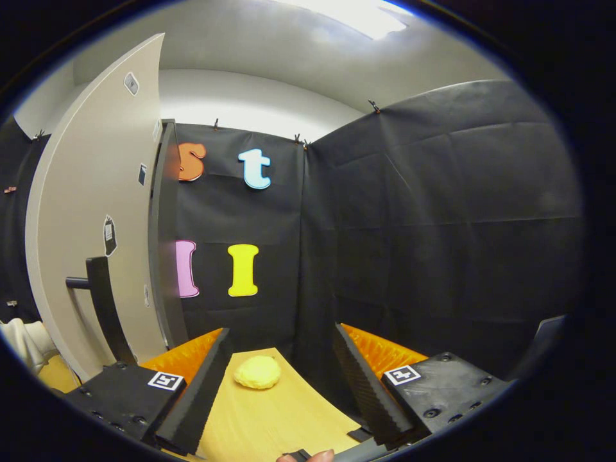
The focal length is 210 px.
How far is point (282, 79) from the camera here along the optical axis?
1.551 metres

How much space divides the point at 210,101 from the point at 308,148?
755 mm

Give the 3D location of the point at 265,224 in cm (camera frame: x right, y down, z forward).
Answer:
(-19.7, -3.2, 94.1)

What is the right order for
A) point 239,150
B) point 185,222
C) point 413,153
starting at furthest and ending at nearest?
1. point 239,150
2. point 185,222
3. point 413,153

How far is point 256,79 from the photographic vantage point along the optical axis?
125.2cm

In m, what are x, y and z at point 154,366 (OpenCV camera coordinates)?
(-0.074, 0.078, 0.060)

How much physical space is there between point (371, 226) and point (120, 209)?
2.269ft

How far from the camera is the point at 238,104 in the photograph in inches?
43.18

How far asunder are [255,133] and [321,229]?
0.687 metres

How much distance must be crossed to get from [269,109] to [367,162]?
101.2 centimetres

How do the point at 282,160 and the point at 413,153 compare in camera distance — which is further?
the point at 282,160

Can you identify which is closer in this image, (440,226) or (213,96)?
(440,226)

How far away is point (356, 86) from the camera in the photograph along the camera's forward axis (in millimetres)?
1662

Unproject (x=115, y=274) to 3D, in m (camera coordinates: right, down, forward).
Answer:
(-0.195, 0.051, 0.137)

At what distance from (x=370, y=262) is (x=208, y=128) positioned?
1.020 metres

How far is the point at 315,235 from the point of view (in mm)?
939

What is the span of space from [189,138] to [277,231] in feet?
2.248

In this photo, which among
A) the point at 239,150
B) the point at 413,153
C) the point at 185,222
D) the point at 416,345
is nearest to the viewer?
the point at 416,345

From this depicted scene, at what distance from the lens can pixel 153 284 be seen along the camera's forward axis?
28.3cm

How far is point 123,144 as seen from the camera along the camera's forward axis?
14.1 centimetres

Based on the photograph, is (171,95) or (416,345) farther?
(171,95)

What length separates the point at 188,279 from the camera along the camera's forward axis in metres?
0.732

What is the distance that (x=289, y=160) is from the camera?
1.058 metres
